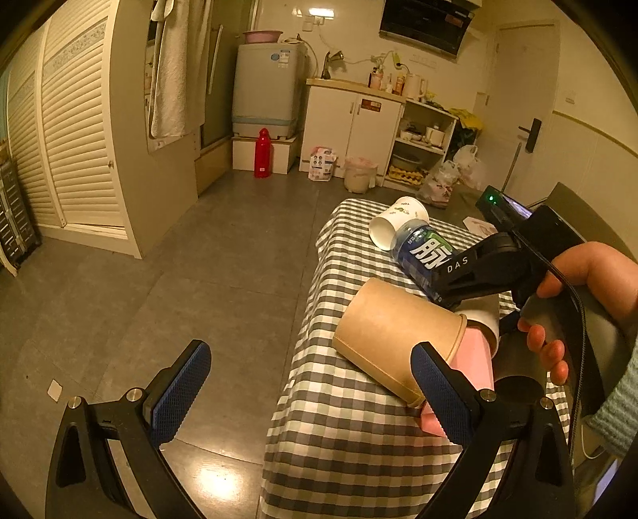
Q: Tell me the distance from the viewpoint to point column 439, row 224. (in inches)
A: Approximately 18 in.
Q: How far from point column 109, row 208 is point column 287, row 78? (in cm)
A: Close to 142 cm.
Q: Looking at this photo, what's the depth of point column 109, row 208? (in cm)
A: Estimated at 83 cm.
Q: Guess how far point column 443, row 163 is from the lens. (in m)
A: Looks like 1.72 m.
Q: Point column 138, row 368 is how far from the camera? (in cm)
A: Its depth is about 62 cm.
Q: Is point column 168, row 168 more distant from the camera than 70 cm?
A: yes
